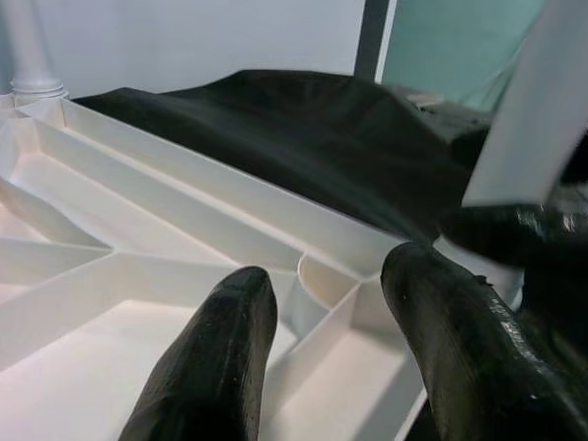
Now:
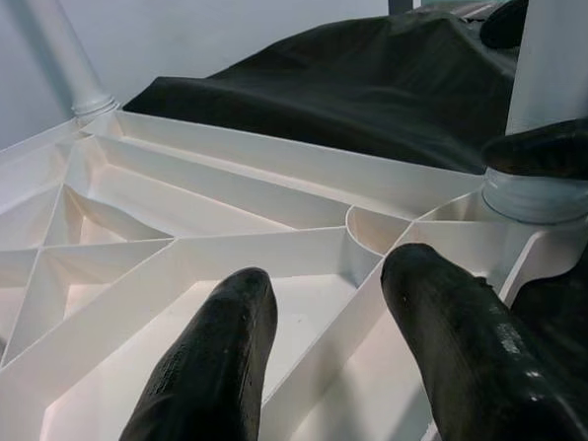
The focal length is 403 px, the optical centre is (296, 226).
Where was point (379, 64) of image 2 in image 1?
[338, 123]
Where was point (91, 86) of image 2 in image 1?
[40, 66]
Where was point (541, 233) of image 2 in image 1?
hidden
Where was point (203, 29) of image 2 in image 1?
[173, 42]
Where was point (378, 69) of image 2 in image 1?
[336, 127]
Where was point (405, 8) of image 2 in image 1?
[364, 78]
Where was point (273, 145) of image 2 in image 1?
[231, 176]
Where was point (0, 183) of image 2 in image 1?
out of view
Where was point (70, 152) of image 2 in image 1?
out of view
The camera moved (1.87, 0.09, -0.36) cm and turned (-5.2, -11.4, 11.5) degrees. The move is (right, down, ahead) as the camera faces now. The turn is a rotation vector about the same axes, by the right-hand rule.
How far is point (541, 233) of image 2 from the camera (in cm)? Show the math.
Match in image 1: hidden, so can't triangulate
Depth by eye: about 18.5 cm
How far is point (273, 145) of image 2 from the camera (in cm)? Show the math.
Match in image 1: (231, 176)
Lens distortion: small
Corrected for the turn = (231, 176) rotated by (5.2, 11.4, -11.5) degrees = (299, 146)
Shift in x = 299 - 273 = 26 px
Pixels from centre = 299 - 296 = 3 px
Depth = (focal length * move right - pixels from centre * move ahead) / shift = (403 * 1.87 - 3 * (-0.36)) / 26 = (753.61 - (-1.08)) / 26 = 754.69 / 26 = 29.0 cm
